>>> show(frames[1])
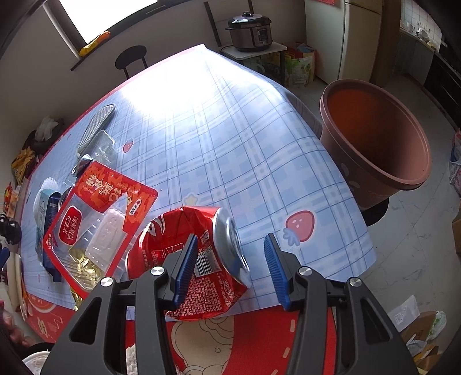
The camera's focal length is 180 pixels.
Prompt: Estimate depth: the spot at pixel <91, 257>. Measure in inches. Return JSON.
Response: {"result_in": 6.5}

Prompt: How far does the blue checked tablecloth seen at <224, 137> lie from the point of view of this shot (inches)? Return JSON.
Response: {"result_in": 8.1}

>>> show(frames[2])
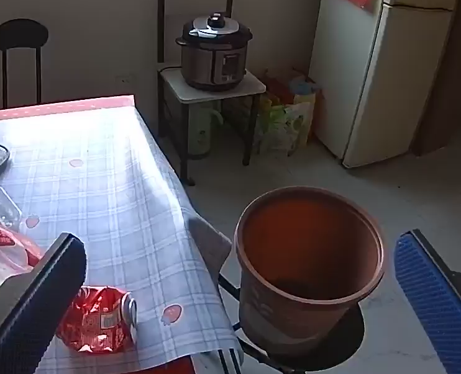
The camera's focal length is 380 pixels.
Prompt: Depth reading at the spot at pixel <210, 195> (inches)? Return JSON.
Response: {"result_in": 66.6}

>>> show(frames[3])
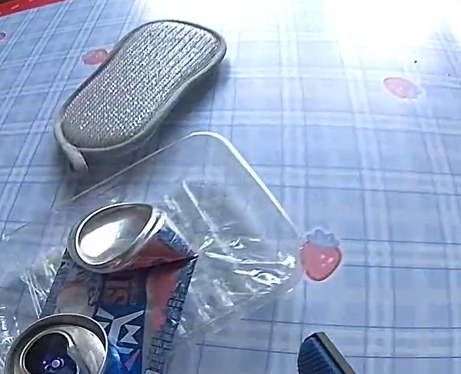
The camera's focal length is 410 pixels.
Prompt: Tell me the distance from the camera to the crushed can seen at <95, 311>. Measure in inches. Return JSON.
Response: {"result_in": 7.5}

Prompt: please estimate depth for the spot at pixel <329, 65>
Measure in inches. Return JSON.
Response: {"result_in": 12.4}

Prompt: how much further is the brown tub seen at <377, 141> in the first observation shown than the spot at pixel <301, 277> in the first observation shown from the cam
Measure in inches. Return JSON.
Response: {"result_in": 9.9}

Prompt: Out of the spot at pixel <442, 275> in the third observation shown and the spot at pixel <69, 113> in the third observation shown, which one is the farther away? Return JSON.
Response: {"result": "spot at pixel <69, 113> in the third observation shown"}

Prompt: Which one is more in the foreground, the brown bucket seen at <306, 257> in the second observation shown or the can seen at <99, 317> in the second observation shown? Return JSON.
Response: {"result": "can"}

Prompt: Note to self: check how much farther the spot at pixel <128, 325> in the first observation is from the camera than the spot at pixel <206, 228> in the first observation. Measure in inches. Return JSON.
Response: {"result_in": 0.9}

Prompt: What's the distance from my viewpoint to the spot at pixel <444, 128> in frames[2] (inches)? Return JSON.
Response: {"result_in": 77.4}

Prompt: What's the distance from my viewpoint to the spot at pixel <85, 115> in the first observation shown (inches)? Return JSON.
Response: {"result_in": 17.1}

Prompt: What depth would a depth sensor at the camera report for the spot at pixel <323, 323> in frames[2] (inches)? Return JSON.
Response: {"result_in": 23.8}

